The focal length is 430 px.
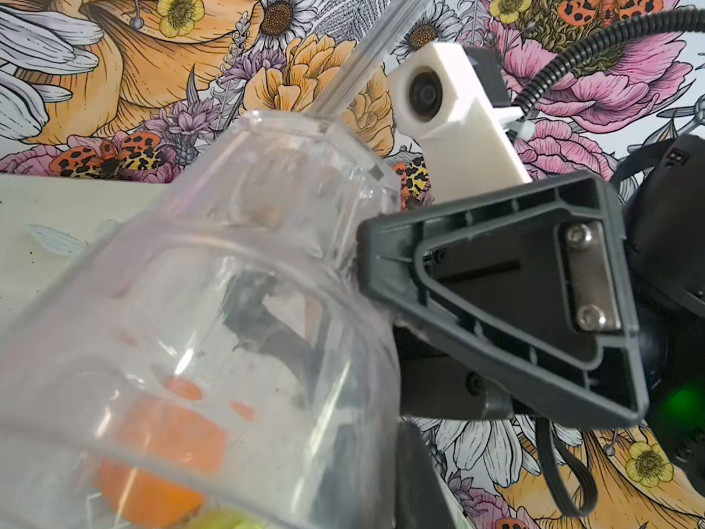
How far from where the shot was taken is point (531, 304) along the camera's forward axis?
0.13 meters

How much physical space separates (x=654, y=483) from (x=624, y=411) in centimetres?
68.7

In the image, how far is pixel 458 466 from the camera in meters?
0.78

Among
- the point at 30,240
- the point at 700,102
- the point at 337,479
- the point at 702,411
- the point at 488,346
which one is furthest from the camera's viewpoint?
the point at 700,102

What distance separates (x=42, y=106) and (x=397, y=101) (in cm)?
49.1

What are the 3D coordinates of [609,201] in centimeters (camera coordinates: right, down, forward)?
(7.8, -1.8, 12.6)

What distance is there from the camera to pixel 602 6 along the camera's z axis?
0.59m

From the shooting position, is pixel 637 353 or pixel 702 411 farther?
pixel 702 411

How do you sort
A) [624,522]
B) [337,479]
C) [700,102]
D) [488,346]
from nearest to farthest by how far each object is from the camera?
[337,479]
[488,346]
[700,102]
[624,522]

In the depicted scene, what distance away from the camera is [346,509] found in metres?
0.08

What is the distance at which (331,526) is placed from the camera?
7.2 cm

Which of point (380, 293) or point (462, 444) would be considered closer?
point (380, 293)

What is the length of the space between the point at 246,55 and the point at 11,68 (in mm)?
277

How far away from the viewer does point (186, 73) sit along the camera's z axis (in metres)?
0.58

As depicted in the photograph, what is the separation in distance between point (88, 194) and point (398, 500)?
62.2cm

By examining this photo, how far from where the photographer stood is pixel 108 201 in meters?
0.59

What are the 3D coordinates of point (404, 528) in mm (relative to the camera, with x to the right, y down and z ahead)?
(9, 38, 73)

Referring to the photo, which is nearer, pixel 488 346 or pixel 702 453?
pixel 488 346

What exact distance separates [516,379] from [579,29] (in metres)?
0.69

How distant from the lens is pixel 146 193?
2.161ft

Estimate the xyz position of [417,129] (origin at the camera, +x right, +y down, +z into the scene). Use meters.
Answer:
(0.029, -0.057, 0.188)

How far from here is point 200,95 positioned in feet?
2.05

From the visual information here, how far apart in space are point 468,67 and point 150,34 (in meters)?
0.47
